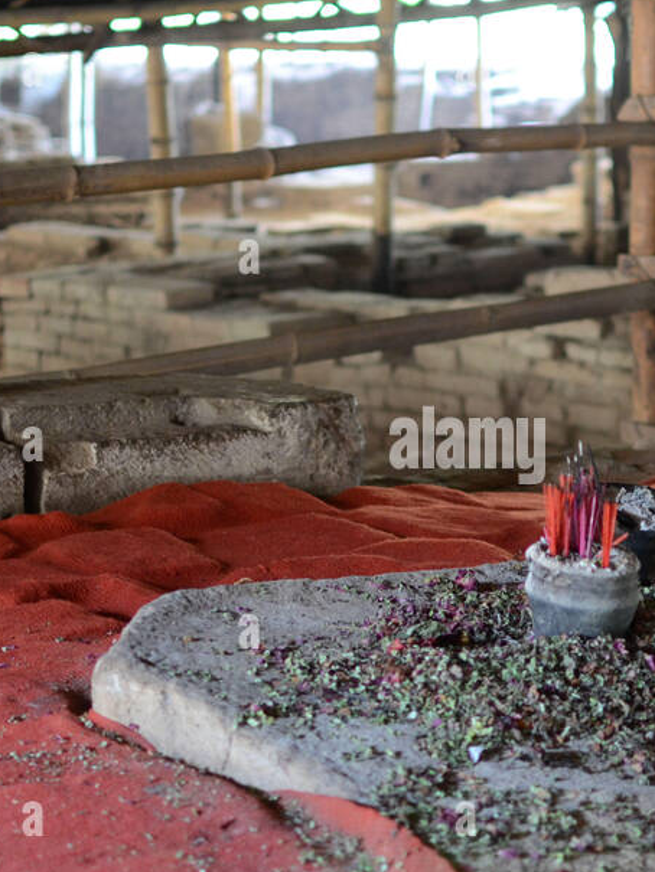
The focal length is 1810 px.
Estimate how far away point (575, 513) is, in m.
3.305
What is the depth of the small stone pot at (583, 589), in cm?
328.7
